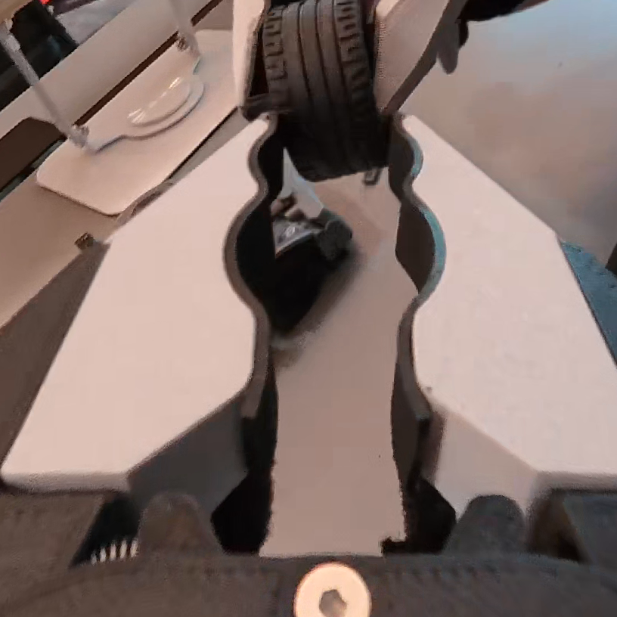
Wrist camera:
### What's the distance from my viewpoint to the surface at (x=167, y=317)? Measure in mm.
around 84 mm

### The surface at (x=167, y=317) from the surface at (x=128, y=302), distance? Measure in mm.
around 7 mm

### How far away does the surface at (x=260, y=289) sit from the point where this was shot? Measure in mm.
around 306 mm

### From the camera's point of view, which is nearer: the surface at (x=539, y=52) or the surface at (x=338, y=503)?
the surface at (x=338, y=503)

### How far is the surface at (x=414, y=127) from me, looking through this camera? Measure in mm.
around 118 mm

### camera to the surface at (x=128, y=302) distance pls
Measure in mm.
around 86 mm

